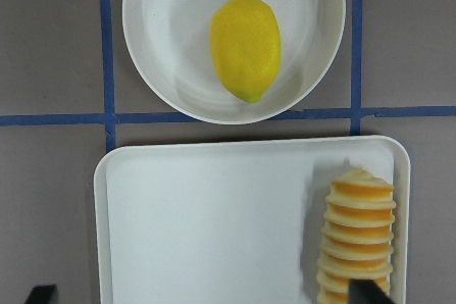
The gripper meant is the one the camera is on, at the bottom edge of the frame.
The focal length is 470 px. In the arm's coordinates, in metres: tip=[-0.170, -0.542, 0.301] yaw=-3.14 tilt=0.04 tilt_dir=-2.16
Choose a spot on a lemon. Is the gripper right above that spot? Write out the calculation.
Lemon: pixel (245, 45)
Spot straight below the gripper: (171, 159)
Gap right in the picture ≈ 0.061 m
Gap up in the picture ≈ 0.103 m
Picture right, in the arm's axes = (cos(yaw), sin(yaw)) = (cos(-3.14), sin(-3.14)) = (-1.000, -0.002)
Picture up, in the arm's axes = (-sin(yaw), cos(yaw)) = (0.002, -1.000)
Move = gap right * picture right + gap up * picture up = 0.061 * (-1.000, -0.002) + 0.103 * (0.002, -1.000) = (-0.061, -0.103) m
Goal = tip + move = (-0.170, -0.542) + (-0.061, -0.103) = (-0.231, -0.645) m
Distance to move = sqrt((-0.061)^2 + (-0.103)^2) = 0.120 m
Lined up (within 0.02 m)? 0.120 >= 0.02, so no
